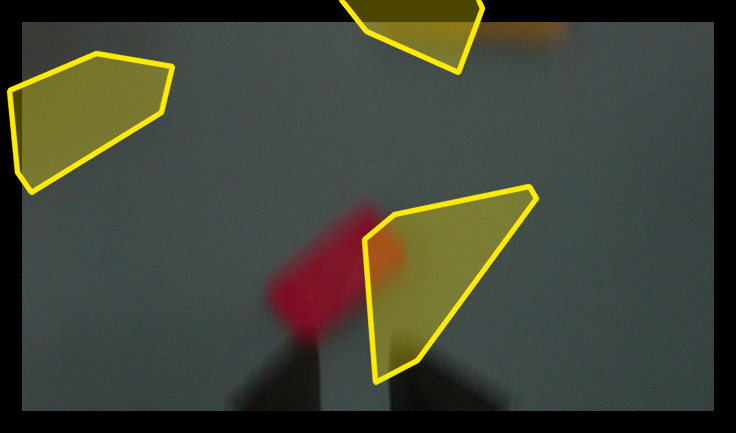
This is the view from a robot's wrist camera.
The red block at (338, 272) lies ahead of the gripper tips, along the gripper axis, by 118 mm.
